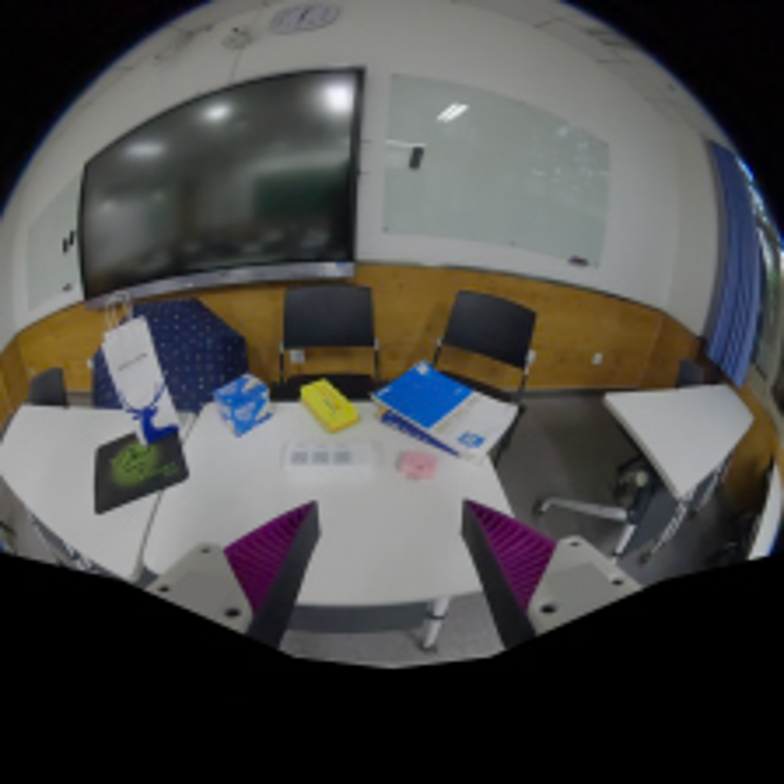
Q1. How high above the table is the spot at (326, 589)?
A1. approx. 0 mm

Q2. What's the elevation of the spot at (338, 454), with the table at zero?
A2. approx. 28 mm

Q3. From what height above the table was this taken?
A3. approx. 474 mm

